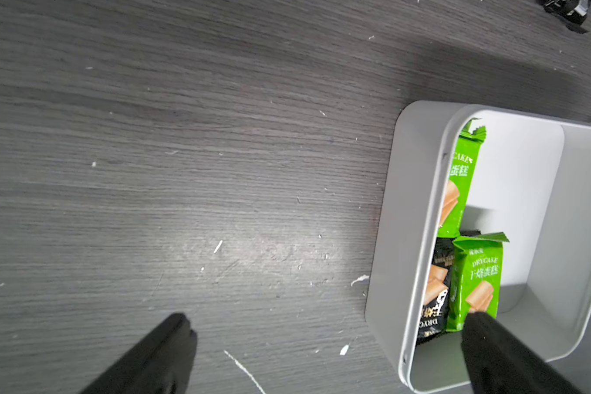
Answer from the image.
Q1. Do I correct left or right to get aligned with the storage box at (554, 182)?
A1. right

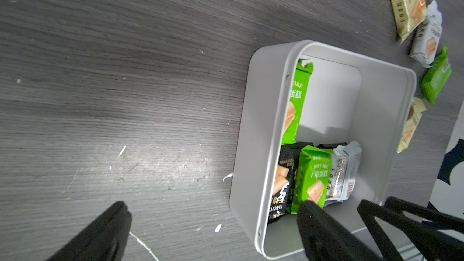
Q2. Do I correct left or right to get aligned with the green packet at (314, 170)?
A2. right

